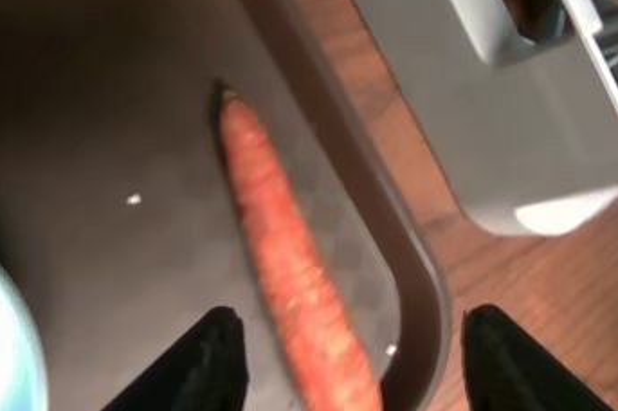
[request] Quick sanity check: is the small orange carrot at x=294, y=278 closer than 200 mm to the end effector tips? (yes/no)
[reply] Yes
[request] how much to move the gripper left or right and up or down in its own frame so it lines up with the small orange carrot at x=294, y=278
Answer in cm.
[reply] Move the gripper 1.7 cm left and 5.9 cm down.
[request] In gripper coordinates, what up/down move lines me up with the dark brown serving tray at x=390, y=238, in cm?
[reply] The gripper should go 6.5 cm down.
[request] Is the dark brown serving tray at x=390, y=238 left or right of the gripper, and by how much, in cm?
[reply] Probably 1.7 cm right.
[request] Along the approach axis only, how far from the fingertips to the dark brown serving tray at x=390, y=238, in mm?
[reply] Still 115 mm.
